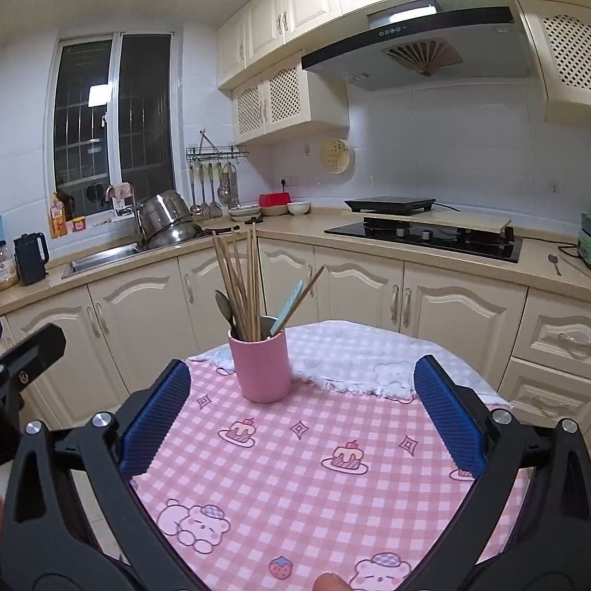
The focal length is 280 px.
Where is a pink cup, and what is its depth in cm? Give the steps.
Pixel: (261, 364)
Opposite edges: (235, 371), (289, 363)
Size in the image = sqrt((289 - 235)^2 + (371 - 363)^2) = 55 px
Actual size: about 7.8 cm
Distance from the camera = focal length * actual size / size in the image = 280 * 7.8 / 55 = 39.7 cm
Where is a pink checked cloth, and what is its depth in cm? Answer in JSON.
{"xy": [312, 483], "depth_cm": 25.1}
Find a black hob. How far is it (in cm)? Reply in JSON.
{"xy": [501, 247], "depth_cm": 78.7}
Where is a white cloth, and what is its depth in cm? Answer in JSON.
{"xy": [342, 356], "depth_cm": 48.4}
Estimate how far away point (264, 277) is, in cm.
146.7
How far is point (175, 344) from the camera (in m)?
1.207
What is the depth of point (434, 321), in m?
0.820
